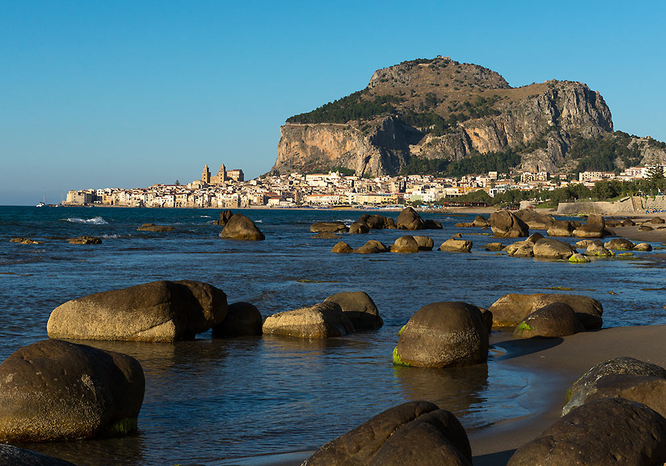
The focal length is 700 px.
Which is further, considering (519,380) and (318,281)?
(318,281)

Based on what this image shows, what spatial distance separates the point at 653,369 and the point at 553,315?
24.7ft

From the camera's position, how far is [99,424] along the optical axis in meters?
9.26

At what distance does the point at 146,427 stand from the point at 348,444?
4.20 m

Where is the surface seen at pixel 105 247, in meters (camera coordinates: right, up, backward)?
(-16.32, -1.08, -50.53)

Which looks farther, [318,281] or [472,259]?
[472,259]

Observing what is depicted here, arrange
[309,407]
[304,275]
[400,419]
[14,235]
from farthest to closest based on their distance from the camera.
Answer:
[14,235] → [304,275] → [309,407] → [400,419]

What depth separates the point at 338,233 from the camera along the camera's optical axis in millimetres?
77250

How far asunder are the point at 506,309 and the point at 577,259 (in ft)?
68.8

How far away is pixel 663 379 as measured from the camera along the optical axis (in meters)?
8.33

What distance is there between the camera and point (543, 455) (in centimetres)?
634

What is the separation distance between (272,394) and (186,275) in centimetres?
2080

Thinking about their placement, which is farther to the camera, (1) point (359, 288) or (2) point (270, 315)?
(1) point (359, 288)

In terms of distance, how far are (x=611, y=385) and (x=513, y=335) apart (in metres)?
8.97

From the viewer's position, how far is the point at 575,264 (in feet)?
124

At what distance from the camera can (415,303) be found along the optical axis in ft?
75.4

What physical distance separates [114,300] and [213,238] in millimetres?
48781

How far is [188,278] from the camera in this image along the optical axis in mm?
30750

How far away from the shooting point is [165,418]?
10.4 metres

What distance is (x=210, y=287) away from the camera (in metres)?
17.5

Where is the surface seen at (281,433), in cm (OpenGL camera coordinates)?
(-71, -275, -968)

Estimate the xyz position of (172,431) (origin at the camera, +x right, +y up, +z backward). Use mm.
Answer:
(-2216, -2751, -9742)

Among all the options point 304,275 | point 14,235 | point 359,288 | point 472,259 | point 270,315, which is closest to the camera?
point 270,315
